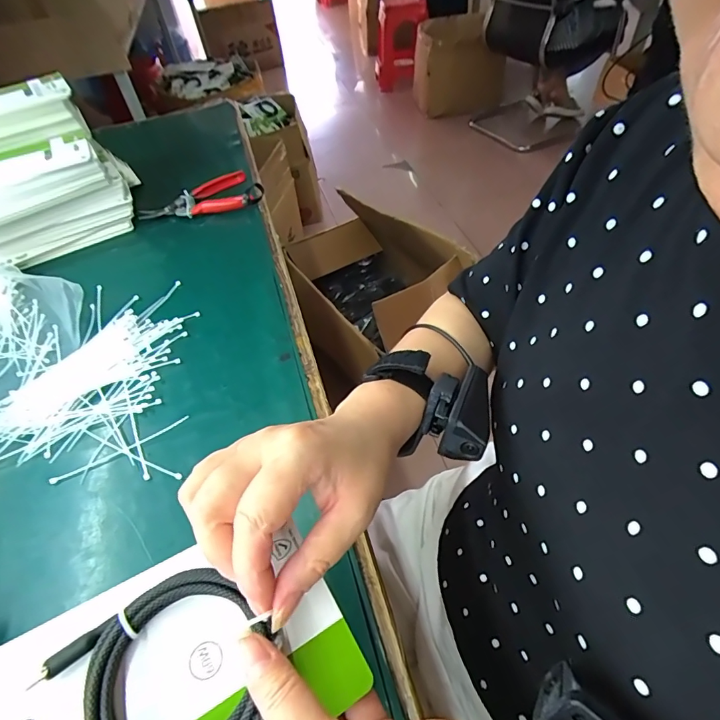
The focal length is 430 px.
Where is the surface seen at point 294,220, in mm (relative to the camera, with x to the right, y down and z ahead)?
(-250, -535, 1641)

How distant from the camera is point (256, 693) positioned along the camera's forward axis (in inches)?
6.88

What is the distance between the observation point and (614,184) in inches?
9.48

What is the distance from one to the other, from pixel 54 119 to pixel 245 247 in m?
0.293

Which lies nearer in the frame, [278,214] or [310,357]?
[310,357]

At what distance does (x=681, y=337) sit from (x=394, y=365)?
6.33 inches

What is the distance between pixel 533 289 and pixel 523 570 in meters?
0.184

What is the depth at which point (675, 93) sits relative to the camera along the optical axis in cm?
22.3

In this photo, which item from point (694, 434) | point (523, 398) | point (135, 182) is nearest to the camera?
point (694, 434)

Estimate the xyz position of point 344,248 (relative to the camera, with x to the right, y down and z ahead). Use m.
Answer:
(-0.054, -0.386, 1.478)

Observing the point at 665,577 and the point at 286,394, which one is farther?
the point at 286,394

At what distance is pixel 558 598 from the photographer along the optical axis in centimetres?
22.7

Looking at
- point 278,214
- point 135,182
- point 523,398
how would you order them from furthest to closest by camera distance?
point 278,214, point 135,182, point 523,398

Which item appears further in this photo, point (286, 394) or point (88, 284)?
point (88, 284)

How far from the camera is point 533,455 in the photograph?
253mm

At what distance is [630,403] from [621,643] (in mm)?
102

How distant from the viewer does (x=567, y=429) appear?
0.231 m

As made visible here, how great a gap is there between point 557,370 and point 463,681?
26.1 cm

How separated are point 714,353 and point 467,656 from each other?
0.292 m

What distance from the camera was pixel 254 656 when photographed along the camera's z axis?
18.3 centimetres

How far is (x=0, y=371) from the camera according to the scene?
0.439 metres

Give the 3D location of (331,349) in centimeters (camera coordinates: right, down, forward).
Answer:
(-6.7, -2.4, 101.8)

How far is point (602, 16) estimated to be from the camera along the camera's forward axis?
210.9 cm
